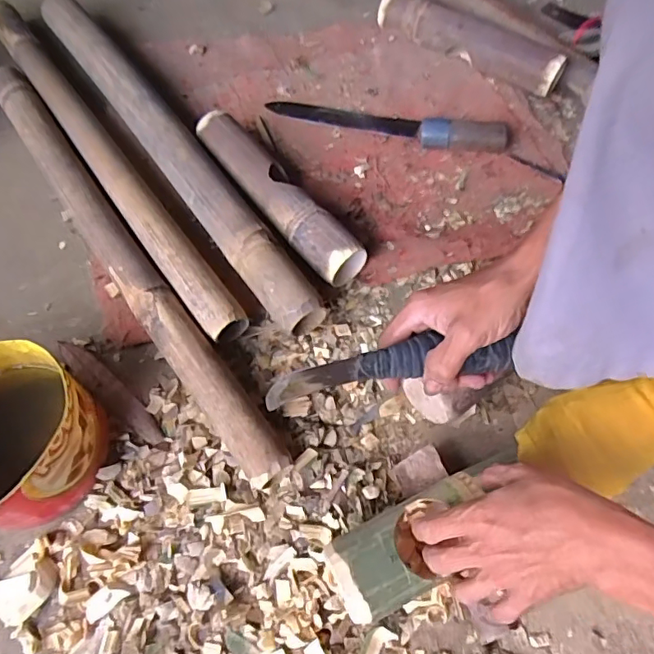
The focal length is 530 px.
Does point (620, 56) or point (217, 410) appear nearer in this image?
point (620, 56)

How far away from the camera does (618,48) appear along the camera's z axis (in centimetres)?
17.0

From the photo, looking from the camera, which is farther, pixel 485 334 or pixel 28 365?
pixel 28 365

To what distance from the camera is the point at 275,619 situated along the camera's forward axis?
452 mm

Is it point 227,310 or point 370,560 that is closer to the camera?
point 370,560

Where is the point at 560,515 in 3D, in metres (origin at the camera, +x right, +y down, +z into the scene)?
(0.146, 0.117, 0.328)

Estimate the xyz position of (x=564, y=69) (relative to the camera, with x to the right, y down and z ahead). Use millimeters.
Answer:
(310, -337, 689)

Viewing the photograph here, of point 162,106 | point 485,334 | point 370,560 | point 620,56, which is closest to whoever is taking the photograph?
point 620,56

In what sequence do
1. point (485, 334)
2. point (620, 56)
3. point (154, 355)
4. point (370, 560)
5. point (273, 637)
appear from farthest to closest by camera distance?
1. point (154, 355)
2. point (273, 637)
3. point (370, 560)
4. point (485, 334)
5. point (620, 56)

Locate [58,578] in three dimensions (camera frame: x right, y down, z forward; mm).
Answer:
(-240, 224, 470)

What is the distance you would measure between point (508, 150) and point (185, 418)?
1.695 ft

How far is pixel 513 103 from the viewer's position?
0.712m

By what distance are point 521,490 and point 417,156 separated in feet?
1.519

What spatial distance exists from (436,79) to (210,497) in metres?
0.617

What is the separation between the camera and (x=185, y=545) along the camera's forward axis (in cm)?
47.5

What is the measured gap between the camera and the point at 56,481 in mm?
448

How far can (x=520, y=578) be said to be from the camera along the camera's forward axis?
0.346 meters

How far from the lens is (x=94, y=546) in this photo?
47.6 centimetres

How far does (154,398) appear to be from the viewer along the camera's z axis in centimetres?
54.7

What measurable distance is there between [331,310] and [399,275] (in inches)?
3.49

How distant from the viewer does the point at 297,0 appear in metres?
0.828

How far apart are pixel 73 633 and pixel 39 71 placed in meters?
0.676

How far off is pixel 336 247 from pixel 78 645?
430mm
